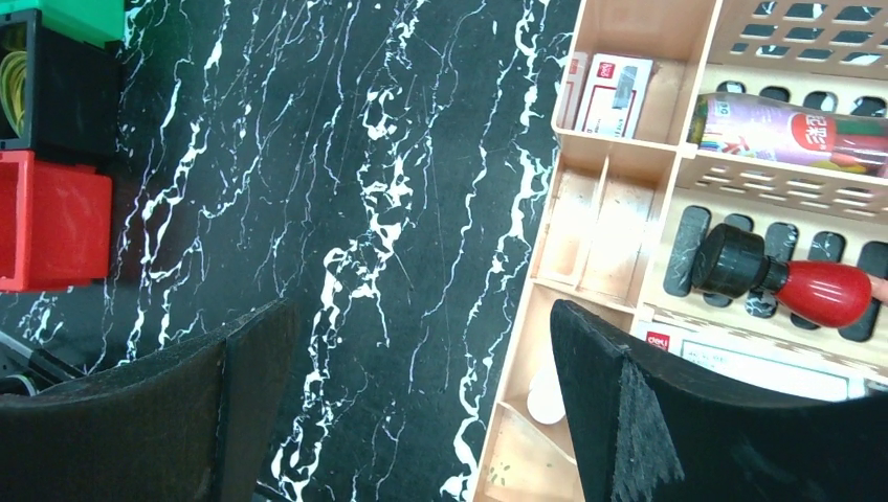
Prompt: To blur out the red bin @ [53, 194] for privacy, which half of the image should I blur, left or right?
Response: left

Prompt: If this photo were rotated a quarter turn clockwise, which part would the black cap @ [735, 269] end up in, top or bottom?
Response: bottom

